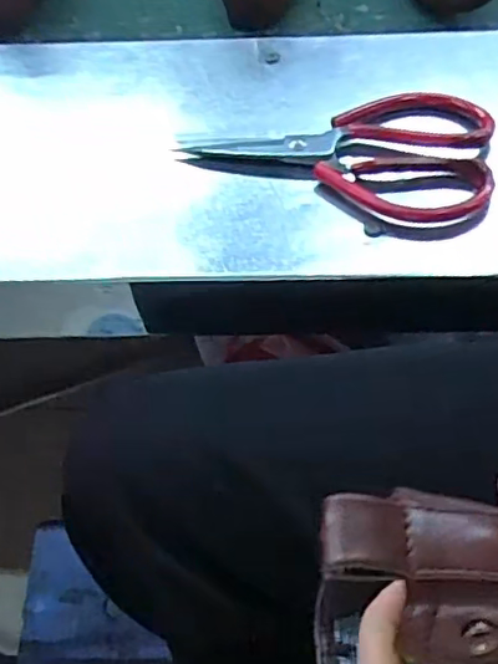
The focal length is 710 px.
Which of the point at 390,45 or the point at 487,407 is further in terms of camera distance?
the point at 390,45

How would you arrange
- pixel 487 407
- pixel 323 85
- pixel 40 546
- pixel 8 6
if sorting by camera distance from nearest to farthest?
pixel 487 407 → pixel 323 85 → pixel 8 6 → pixel 40 546

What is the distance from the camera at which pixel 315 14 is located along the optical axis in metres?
0.601

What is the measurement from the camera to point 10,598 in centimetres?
112.7

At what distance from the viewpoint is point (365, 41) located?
0.523 m

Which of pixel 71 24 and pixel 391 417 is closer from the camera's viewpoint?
pixel 391 417

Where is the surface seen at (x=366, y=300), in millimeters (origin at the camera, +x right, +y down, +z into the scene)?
(68, -18, 407)

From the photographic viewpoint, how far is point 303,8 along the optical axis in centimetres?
60.4

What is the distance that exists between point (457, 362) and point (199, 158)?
212 millimetres

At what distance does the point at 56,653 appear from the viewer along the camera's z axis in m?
0.808

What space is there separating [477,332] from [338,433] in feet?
0.323

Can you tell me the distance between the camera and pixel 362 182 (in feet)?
1.462

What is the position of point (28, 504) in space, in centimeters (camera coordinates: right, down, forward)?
(-32.3, 25.4, 108.1)

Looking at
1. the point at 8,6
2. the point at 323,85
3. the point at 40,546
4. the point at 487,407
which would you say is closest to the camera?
the point at 487,407

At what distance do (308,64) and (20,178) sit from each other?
9.07 inches

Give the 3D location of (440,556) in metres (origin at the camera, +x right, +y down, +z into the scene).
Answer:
(0.046, 0.053, 0.167)

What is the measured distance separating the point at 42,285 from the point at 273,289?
13.6 centimetres

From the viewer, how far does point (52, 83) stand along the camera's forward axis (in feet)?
1.774

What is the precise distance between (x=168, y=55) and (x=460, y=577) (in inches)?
18.64

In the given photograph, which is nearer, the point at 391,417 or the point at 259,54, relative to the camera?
the point at 391,417

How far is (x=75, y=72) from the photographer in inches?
21.36

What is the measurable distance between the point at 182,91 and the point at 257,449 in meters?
0.270

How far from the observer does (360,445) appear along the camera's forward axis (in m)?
0.401
